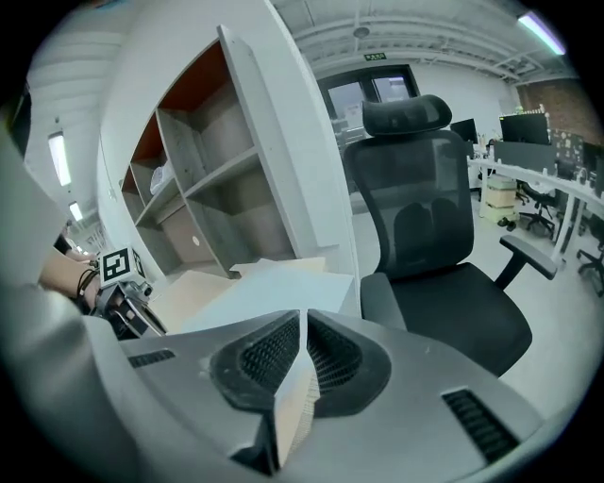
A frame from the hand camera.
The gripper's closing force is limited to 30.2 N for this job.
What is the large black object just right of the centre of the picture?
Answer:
It is an office chair with a headrest and armrests.
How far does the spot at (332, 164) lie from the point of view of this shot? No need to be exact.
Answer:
32 cm
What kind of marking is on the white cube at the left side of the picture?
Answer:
It has a black-and-white square pattern that looks like a printed tracking marker.
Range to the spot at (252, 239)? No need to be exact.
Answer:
48 cm
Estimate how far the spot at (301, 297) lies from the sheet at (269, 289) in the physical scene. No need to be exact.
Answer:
6 cm
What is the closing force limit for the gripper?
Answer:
The closing force limit is 30.2 N.
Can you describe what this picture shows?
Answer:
It is a fisheye view from a gripper in an office, with its jaws in front, pale sheets beyond them, a shelf unit on the left and desks in the background on the right.
